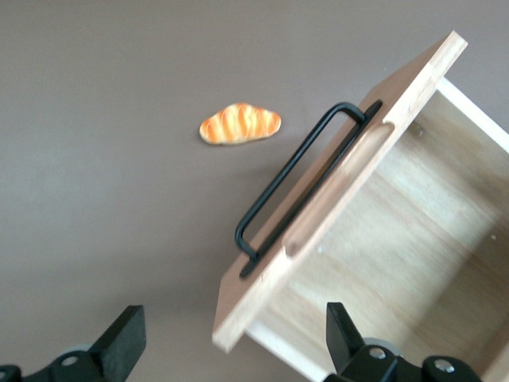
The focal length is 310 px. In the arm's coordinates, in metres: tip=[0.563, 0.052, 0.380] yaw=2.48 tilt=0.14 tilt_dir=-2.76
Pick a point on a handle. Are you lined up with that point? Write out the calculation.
Handle: pixel (281, 177)
Spot straight below the gripper: (234, 215)
Offset right in the image ~ 0.045 m
Offset up in the image ~ 0.063 m
Image right, in the arm's axes = (cos(yaw), sin(yaw)) = (cos(2.48), sin(2.48)) = (-0.789, 0.614)
Image up, in the arm's axes = (-sin(yaw), cos(yaw)) = (-0.614, -0.789)
Move = offset right * image right + offset up * image up = 0.045 * (-0.789, 0.614) + 0.063 * (-0.614, -0.789) = (-0.074, -0.022) m
Goal = tip + move = (0.563, 0.052) + (-0.074, -0.022) = (0.489, 0.030) m
Length of the move = sqrt((-0.074)**2 + (-0.022)**2) = 0.077 m
Lined up (within 0.02 m)? 0.077 >= 0.02, so no
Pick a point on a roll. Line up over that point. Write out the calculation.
Roll: pixel (238, 124)
Spot straight below the gripper: (234, 215)
Offset right in the image ~ 0.010 m
Offset up in the image ~ 0.150 m
Image right, in the arm's axes = (cos(yaw), sin(yaw)) = (cos(2.48), sin(2.48)) = (-0.789, 0.614)
Image up, in the arm's axes = (-sin(yaw), cos(yaw)) = (-0.614, -0.789)
Move = offset right * image right + offset up * image up = 0.010 * (-0.789, 0.614) + 0.150 * (-0.614, -0.789) = (-0.100, -0.112) m
Goal = tip + move = (0.563, 0.052) + (-0.100, -0.112) = (0.463, -0.060) m
Length of the move = sqrt((-0.100)**2 + (-0.112)**2) = 0.150 m
Lined up before the move (within 0.02 m)? 0.150 >= 0.02, so no
